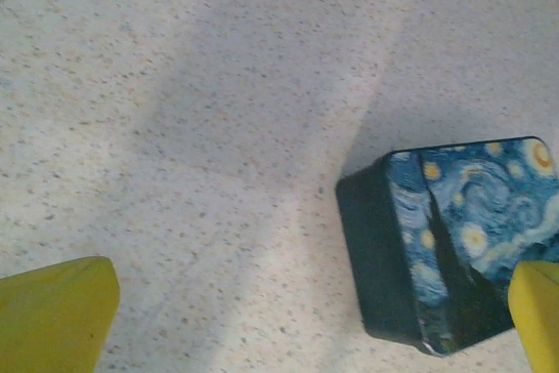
After going 6 cm forward, am I still short of the blue-and-yellow swirly-painted tin box at (471, 237)? Yes or no?
Yes
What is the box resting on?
a pale speckled surface
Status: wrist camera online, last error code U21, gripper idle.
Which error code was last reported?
U21
Is the blue-and-yellow swirly-painted tin box at (471, 237) on the gripper's right or left side?
right
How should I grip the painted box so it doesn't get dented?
gently, by opposite sides
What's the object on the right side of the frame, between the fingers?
a Starry Night tin box
